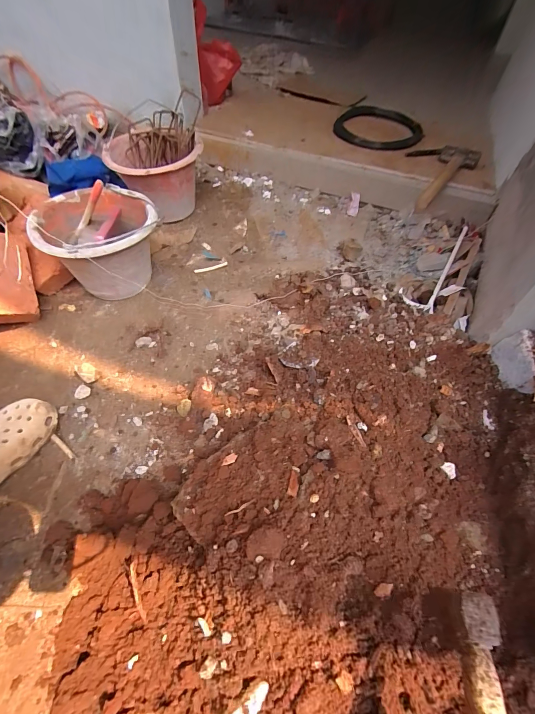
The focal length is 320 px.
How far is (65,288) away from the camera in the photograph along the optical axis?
2.562 ft

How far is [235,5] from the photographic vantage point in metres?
1.73

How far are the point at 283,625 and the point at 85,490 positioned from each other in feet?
1.27

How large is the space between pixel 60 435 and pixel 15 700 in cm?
34.9

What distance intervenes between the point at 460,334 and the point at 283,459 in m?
0.51

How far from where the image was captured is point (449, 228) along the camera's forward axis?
0.90 metres

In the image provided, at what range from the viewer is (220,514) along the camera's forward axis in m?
0.38

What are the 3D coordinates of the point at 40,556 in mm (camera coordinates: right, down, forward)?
(-332, 294, 458)

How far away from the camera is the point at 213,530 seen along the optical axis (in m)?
0.37

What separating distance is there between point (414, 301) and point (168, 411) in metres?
0.60

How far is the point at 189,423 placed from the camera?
1.817ft

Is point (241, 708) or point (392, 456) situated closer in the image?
point (241, 708)

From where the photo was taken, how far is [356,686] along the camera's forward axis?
0.28 meters

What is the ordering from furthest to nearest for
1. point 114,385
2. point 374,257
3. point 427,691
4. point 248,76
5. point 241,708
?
point 248,76 > point 374,257 > point 114,385 > point 427,691 > point 241,708

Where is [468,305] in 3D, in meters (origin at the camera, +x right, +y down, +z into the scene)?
(0.466, -0.116, 0.748)

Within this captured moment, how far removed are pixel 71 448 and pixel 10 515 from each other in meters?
0.12

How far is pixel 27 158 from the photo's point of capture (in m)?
0.88

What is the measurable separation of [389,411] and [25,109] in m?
1.18

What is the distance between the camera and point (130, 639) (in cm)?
34.6

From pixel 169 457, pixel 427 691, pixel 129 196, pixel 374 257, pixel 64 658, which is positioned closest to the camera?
pixel 427 691

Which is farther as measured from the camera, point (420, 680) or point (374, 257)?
point (374, 257)

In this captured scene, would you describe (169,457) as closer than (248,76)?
Yes

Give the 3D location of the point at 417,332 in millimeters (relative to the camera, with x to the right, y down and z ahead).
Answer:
(291, -44, 624)
